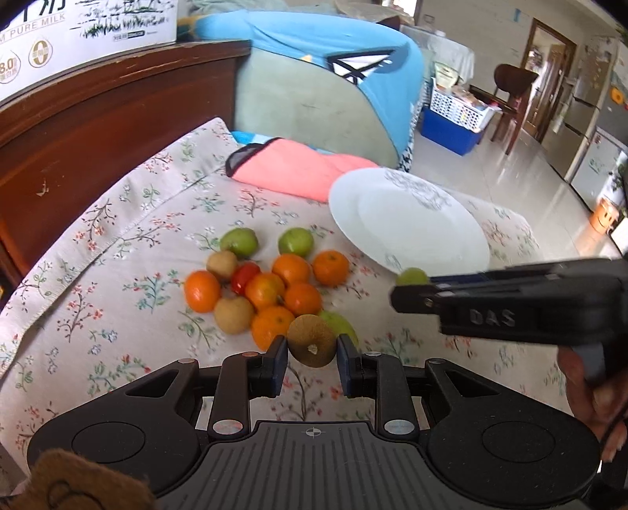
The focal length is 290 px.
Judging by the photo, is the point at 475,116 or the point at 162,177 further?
the point at 475,116

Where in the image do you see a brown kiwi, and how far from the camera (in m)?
[312, 342], 0.138 m

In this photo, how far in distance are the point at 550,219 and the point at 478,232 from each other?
1.583m

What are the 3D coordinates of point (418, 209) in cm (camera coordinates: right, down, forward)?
(13.4, -8.0, 35.7)

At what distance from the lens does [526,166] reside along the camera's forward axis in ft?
6.354

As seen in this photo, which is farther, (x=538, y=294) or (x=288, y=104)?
(x=288, y=104)

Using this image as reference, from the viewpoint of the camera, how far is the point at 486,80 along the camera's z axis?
9.480 feet

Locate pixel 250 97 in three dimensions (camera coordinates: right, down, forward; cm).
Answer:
(-11.9, -32.1, 46.5)

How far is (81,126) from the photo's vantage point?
198 mm

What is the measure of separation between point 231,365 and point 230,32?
561 mm

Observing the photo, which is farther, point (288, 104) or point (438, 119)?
point (438, 119)

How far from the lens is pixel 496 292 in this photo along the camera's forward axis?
4.18 inches

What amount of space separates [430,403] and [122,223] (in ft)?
1.066

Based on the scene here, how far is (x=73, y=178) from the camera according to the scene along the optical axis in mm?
217

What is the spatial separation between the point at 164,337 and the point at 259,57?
0.476m

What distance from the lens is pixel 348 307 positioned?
0.798 ft

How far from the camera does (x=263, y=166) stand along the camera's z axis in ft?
1.117

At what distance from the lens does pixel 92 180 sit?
9.55 inches
